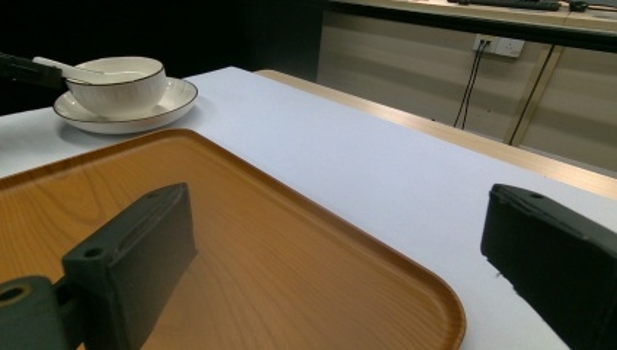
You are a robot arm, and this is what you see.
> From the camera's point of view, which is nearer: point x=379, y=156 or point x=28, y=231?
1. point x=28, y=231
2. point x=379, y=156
1. point x=28, y=231
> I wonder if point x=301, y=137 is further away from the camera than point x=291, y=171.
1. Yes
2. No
1. Yes
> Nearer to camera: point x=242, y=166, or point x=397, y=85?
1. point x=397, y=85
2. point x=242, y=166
2. point x=242, y=166
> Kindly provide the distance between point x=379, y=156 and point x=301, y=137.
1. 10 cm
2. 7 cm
1. 10 cm
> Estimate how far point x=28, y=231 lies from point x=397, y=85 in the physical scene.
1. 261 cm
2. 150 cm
2. 150 cm
